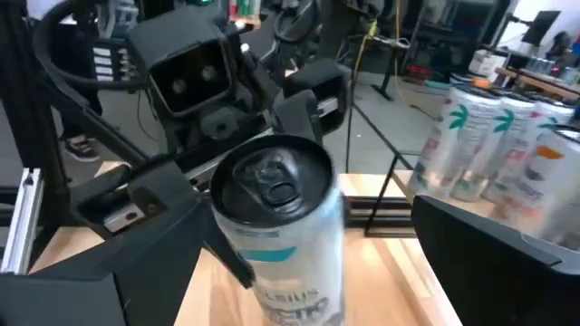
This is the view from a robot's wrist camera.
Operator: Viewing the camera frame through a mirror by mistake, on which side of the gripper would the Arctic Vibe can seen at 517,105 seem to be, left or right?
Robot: left
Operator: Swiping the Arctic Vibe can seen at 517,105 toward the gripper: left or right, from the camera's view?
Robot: left
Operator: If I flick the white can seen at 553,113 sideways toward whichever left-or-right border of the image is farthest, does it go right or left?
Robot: left
